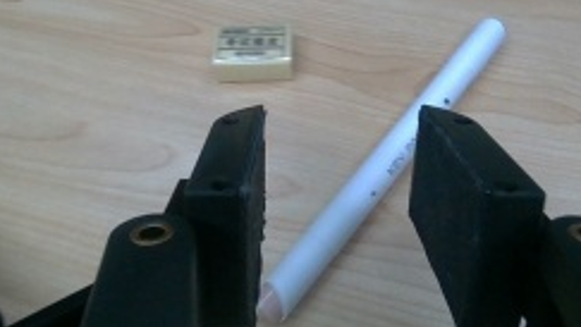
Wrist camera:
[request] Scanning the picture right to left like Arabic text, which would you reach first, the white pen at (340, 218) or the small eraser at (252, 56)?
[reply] the white pen
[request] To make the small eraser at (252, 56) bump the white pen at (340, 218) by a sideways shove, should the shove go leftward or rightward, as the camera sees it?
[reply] rightward
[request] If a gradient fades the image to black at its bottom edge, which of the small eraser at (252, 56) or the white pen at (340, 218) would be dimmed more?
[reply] the white pen
